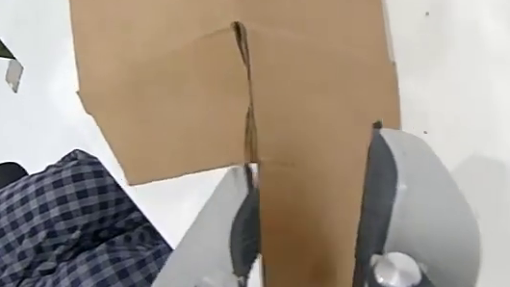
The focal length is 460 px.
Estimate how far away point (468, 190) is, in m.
0.165
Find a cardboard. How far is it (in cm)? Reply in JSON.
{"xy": [232, 34], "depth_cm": 12.2}
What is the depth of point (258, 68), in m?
0.124
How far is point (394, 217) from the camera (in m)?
0.097
